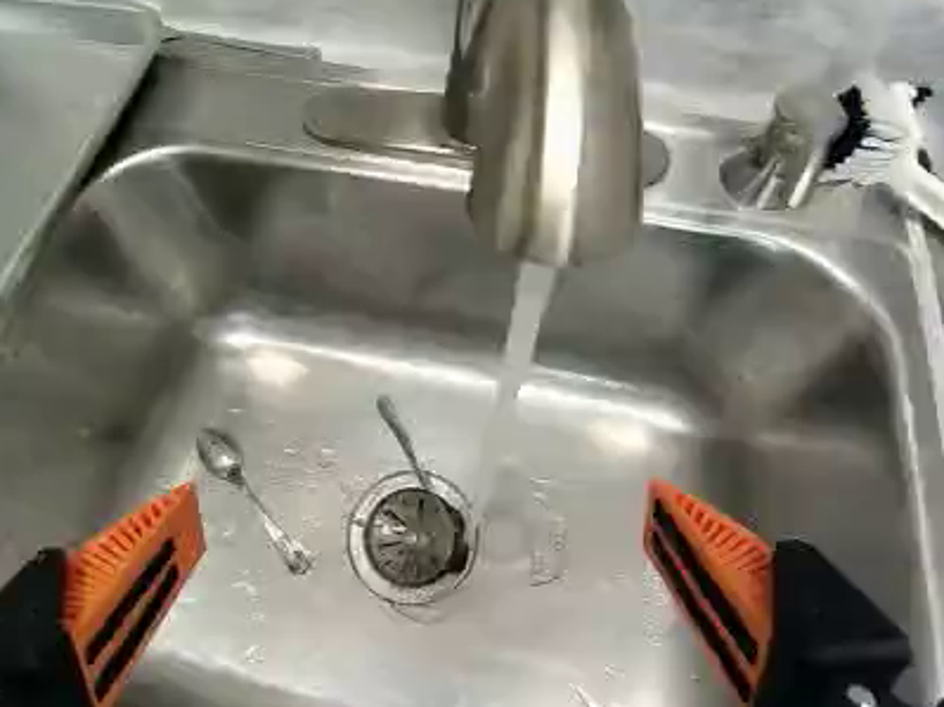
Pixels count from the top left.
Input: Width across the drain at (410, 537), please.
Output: ~106 millimeters
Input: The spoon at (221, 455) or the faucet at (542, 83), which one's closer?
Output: the faucet
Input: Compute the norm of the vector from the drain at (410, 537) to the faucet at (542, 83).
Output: ~418 millimeters
